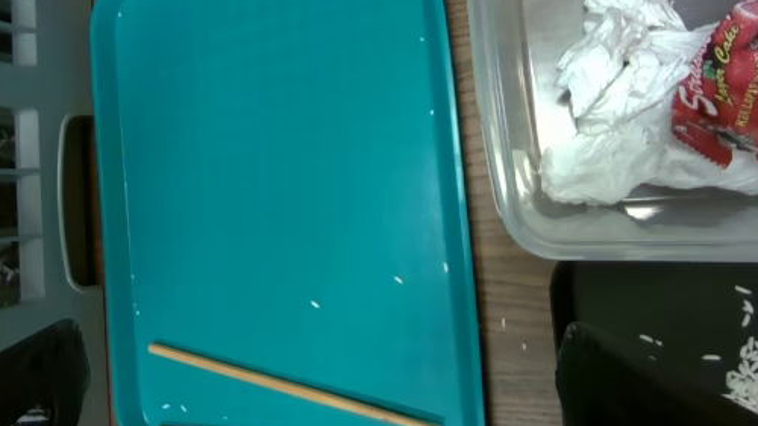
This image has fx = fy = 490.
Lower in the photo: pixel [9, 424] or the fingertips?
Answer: pixel [9, 424]
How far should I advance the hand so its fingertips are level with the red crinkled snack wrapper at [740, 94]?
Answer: approximately 124mm
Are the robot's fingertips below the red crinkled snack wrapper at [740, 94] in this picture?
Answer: yes
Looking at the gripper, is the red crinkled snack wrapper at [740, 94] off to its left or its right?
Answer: right
